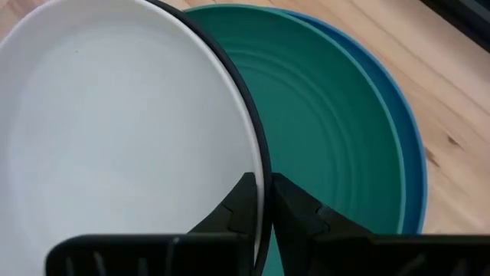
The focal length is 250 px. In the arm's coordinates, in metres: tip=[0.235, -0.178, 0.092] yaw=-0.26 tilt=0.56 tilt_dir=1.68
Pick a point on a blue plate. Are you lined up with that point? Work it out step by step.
Blue plate: at (400, 130)
Spot straight below the gripper: (282, 179)
Gap right in the picture ≈ 0.085 m
Gap up in the picture ≈ 0.035 m
Picture right, in the arm's axes = (cos(yaw), sin(yaw)) = (cos(-0.26), sin(-0.26)) = (0.966, -0.257)
Picture up, in the arm's axes = (-sin(yaw), cos(yaw)) = (0.257, 0.966)
Move = gap right · picture right + gap up · picture up = 0.085 · (0.966, -0.257) + 0.035 · (0.257, 0.966) = (0.091, 0.012) m
Target = tip + move = (0.235, -0.178) + (0.091, 0.012) = (0.326, -0.166) m
Distance to move = √(0.091² + 0.012²) = 0.092 m
Lined up (within 0.02 m)? 0.092 ≥ 0.02, so no
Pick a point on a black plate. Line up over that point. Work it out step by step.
Black plate: at (264, 156)
Spot straight below the gripper: (282, 179)
Gap right in the picture ≈ 0.000 m
Gap up in the picture ≈ 0.011 m
Picture right, in the arm's axes = (cos(yaw), sin(yaw)) = (cos(-0.26), sin(-0.26)) = (0.966, -0.257)
Picture up, in the arm's axes = (-sin(yaw), cos(yaw)) = (0.257, 0.966)
Move = gap right · picture right + gap up · picture up = 0.000 · (0.966, -0.257) + 0.011 · (0.257, 0.966) = (0.003, 0.011) m
Target = tip + move = (0.235, -0.178) + (0.003, 0.011) = (0.238, -0.167) m
Distance to move = √(0.003² + 0.011²) = 0.011 m
Lined up already (within 0.02 m)? 0.011 < 0.02, so yes
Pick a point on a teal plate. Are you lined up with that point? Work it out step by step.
Teal plate: at (330, 115)
Spot straight below the gripper: (282, 179)
Gap right in the picture ≈ 0.040 m
Gap up in the picture ≈ 0.050 m
Picture right, in the arm's axes = (cos(yaw), sin(yaw)) = (cos(-0.26), sin(-0.26)) = (0.966, -0.257)
Picture up, in the arm's axes = (-sin(yaw), cos(yaw)) = (0.257, 0.966)
Move = gap right · picture right + gap up · picture up = 0.040 · (0.966, -0.257) + 0.050 · (0.257, 0.966) = (0.051, 0.038) m
Target = tip + move = (0.235, -0.178) + (0.051, 0.038) = (0.286, -0.140) m
Distance to move = √(0.051² + 0.038²) = 0.064 m
Lined up (within 0.02 m)? 0.064 ≥ 0.02, so no
